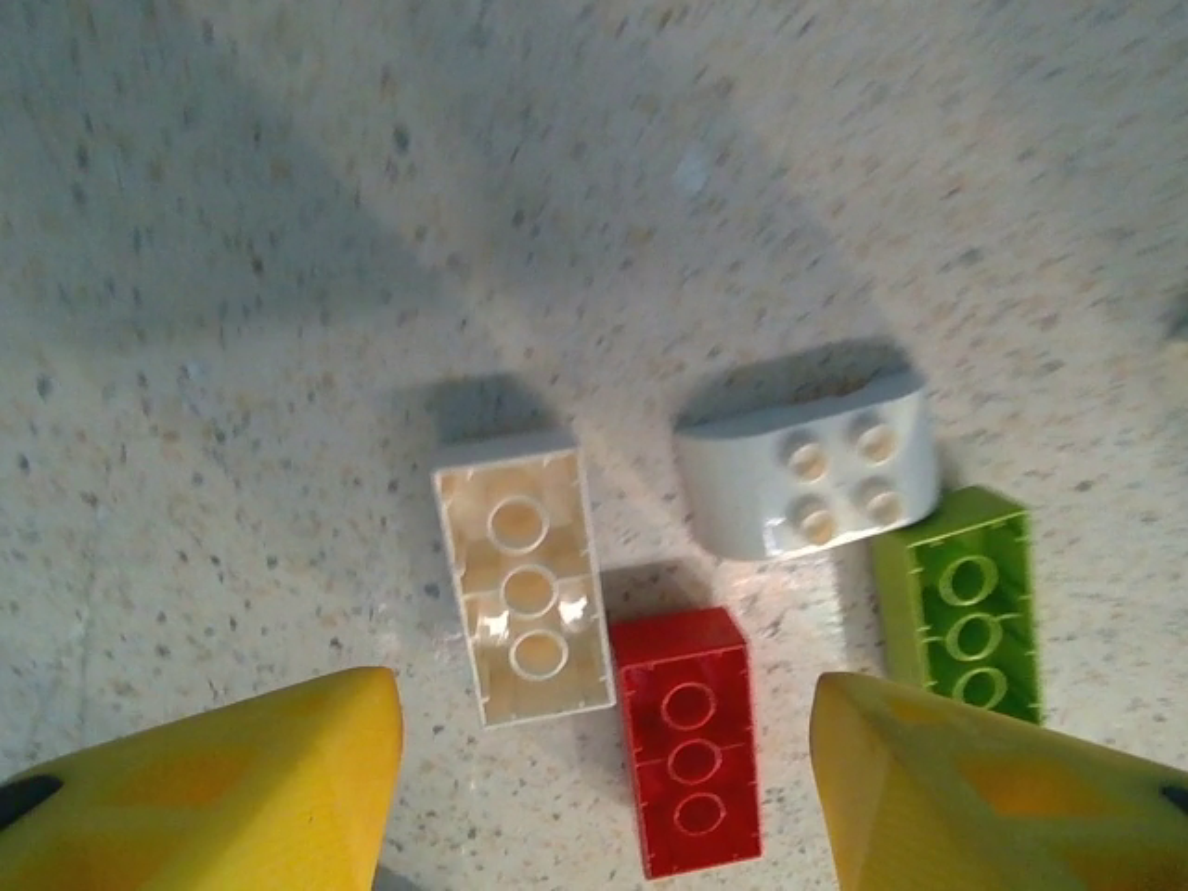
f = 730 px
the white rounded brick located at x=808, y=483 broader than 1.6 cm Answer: Yes
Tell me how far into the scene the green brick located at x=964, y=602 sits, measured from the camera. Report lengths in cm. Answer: 17.4 cm
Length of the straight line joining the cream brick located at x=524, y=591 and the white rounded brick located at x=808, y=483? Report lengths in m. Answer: 0.068 m
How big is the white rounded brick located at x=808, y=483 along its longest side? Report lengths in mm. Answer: 59 mm
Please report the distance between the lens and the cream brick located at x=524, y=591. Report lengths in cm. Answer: 16.0 cm
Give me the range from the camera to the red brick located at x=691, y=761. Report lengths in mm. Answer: 180 mm
